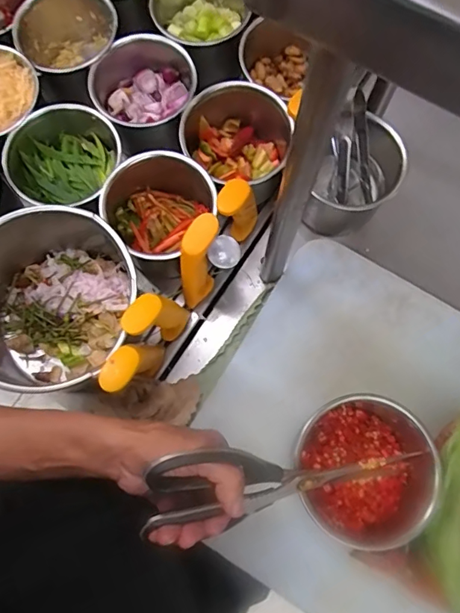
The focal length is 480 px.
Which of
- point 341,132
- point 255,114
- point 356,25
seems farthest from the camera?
point 255,114

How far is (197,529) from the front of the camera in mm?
368

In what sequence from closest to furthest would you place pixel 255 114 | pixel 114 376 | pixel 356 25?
pixel 356 25
pixel 114 376
pixel 255 114

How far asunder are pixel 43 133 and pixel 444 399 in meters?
0.535

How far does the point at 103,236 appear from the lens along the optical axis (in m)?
0.555

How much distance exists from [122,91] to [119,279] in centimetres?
23.0

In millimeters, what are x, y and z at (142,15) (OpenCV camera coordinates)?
(-104, -346, 565)

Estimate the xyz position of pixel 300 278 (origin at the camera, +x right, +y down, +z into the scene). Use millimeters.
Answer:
(79, -31, 535)

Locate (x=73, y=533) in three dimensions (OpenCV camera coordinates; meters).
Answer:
(-0.104, 0.150, 0.315)

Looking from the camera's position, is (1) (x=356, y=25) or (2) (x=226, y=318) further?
(2) (x=226, y=318)

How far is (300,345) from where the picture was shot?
51.9cm

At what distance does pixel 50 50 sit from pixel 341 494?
24.85 inches

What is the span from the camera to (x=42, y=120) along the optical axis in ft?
1.711

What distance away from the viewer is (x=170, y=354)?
1.772ft

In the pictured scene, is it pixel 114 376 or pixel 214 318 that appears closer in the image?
pixel 114 376

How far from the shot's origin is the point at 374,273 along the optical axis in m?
0.536

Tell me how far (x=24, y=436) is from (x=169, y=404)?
0.170m

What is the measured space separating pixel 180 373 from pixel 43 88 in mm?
356

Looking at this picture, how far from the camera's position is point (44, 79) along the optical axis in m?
0.535

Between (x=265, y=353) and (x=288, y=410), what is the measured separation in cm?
6.5

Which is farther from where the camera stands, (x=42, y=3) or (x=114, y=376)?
(x=42, y=3)

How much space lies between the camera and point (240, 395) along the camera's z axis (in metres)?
0.507

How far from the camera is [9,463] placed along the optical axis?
365 millimetres
